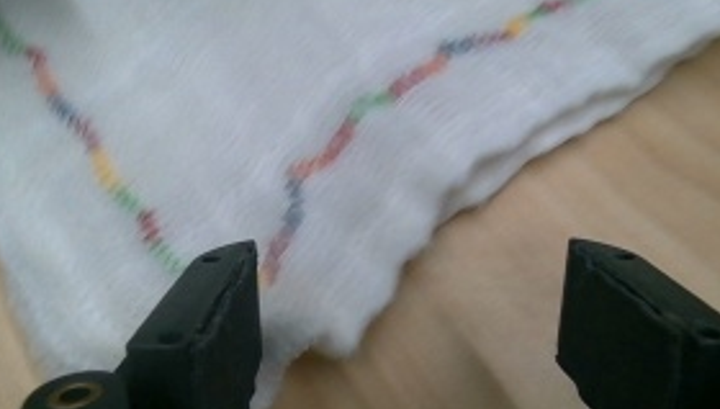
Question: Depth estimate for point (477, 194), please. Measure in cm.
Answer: about 14.1 cm

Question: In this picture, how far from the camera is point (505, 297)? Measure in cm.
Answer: about 13.0 cm

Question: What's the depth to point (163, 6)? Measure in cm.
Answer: about 16.8 cm

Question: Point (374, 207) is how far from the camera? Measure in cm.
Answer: about 13.4 cm

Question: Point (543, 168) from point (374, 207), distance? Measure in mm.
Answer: about 47 mm

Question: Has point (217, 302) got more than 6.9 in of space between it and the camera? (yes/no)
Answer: no

